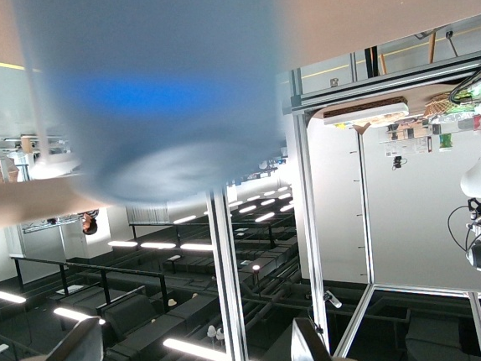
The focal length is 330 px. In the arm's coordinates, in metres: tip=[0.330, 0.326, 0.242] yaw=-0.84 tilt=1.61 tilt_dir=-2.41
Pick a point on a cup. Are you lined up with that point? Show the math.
Cup: at (158, 97)
Spot straight below the gripper: (150, 15)
Error right in the image ≈ 0.000 m
Error up in the image ≈ 0.018 m (as if seen from straight overhead; perspective puts the point's pixel below the landing spot)
Image right, in the arm's axes = (cos(yaw), sin(yaw)) = (cos(-0.84), sin(-0.84)) = (0.667, -0.745)
Image up, in the arm's axes = (-sin(yaw), cos(yaw)) = (0.745, 0.667)
Move = error right × image right + error up × image up = 0.000 × (0.667, -0.745) + 0.018 × (0.745, 0.667) = (0.013, 0.012) m
Goal = tip + move = (0.330, 0.326) + (0.013, 0.012) = (0.343, 0.338) m
Distance to move = √(0.013² + 0.012²) = 0.018 m
Lined up (within 0.02 m)? 0.018 < 0.02, so yes
